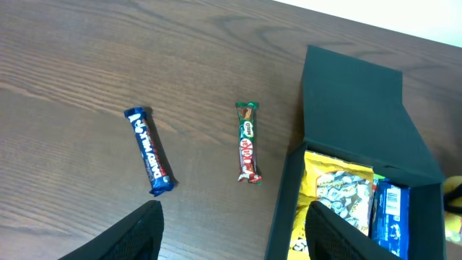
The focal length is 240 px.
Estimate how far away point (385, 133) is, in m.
0.362
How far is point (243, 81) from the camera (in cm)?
43.4
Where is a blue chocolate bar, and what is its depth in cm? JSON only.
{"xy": [162, 185], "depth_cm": 33.8}
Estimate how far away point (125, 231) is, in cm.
6.7
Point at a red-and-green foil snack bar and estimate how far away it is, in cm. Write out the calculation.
Location: (246, 108)
Opposite edges: (246, 103), (249, 182)
Apparent size = √((249 - 246)² + (182 - 103)²) = 79 px
True size ≈ 12.9 cm
Depth = focal length × true size / apparent size = 240 × 12.9 / 79 = 39.2 cm
